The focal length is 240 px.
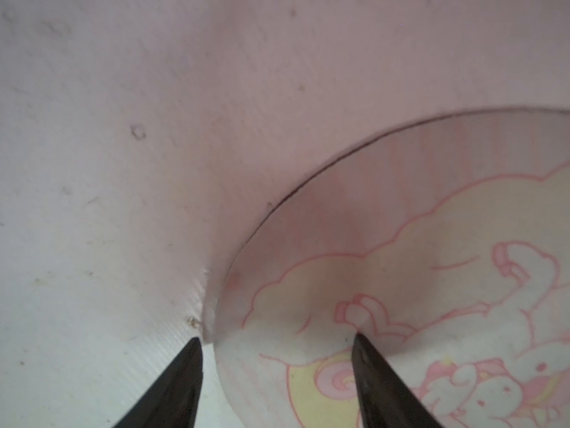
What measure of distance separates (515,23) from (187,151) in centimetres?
9.4

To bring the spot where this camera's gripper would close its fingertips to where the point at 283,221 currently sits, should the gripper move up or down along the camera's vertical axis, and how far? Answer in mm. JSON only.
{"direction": "up", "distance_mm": 48}

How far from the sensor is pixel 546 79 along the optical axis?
6.5 centimetres

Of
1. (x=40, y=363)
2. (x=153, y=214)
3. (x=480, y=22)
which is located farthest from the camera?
(x=40, y=363)

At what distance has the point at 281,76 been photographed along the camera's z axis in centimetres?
6.8

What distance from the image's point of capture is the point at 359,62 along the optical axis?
2.59 inches

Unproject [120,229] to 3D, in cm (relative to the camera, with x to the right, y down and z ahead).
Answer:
(-6.0, 0.5, 8.6)

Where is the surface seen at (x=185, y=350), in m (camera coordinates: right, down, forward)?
(-0.035, 0.045, 0.085)

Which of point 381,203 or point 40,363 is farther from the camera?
point 40,363

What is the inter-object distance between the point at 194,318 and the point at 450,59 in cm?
11.7

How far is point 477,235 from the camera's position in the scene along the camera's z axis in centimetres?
7.9

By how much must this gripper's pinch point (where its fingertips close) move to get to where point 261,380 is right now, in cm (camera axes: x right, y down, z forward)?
(-0.9, 1.8, 1.0)

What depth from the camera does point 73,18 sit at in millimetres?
65

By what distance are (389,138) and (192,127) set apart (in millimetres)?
59

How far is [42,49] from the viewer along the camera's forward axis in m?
0.068

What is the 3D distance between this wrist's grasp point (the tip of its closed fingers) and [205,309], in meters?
0.034

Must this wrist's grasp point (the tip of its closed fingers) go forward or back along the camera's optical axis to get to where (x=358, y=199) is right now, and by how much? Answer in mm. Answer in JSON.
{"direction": "back", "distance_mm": 19}

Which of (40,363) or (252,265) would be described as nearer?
(252,265)

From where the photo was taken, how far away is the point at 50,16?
0.065 meters

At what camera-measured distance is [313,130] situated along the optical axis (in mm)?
72

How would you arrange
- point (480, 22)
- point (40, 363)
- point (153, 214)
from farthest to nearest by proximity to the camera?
point (40, 363)
point (153, 214)
point (480, 22)

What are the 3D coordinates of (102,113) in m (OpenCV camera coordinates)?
(-0.057, -0.029, 0.073)

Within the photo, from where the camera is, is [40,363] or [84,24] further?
[40,363]

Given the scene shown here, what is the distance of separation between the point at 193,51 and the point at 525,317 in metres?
0.137

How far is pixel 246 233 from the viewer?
84mm

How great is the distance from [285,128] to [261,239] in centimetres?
3.5
